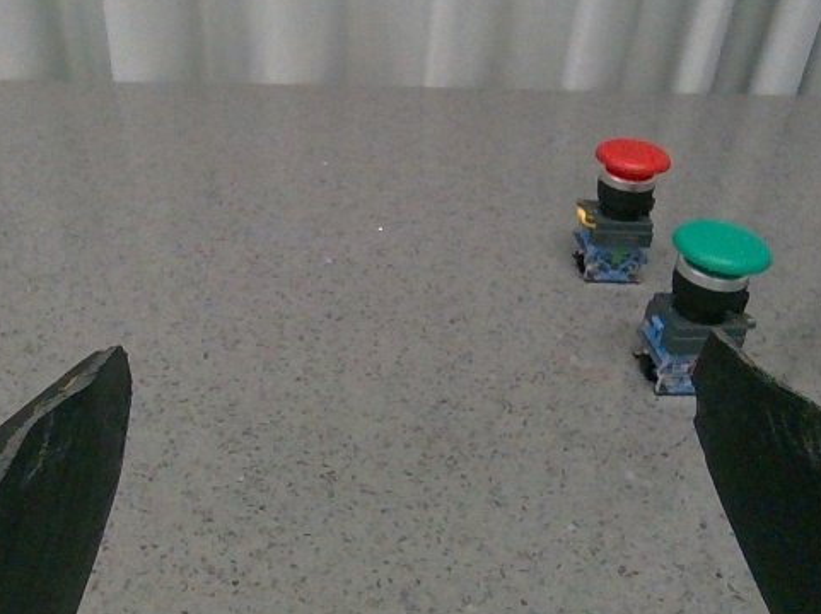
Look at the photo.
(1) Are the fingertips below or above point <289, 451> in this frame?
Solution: above
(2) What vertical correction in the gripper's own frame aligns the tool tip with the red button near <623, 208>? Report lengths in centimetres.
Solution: down by 10.9 cm
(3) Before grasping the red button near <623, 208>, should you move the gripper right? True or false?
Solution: true
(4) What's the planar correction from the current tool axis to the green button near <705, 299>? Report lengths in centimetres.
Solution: right by 14.6 cm; down by 10.1 cm
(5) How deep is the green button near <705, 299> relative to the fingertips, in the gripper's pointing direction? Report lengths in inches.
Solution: 6.0 in
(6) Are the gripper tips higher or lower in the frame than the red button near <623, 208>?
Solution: lower
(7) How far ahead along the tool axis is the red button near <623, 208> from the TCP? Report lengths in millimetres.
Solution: 244 mm
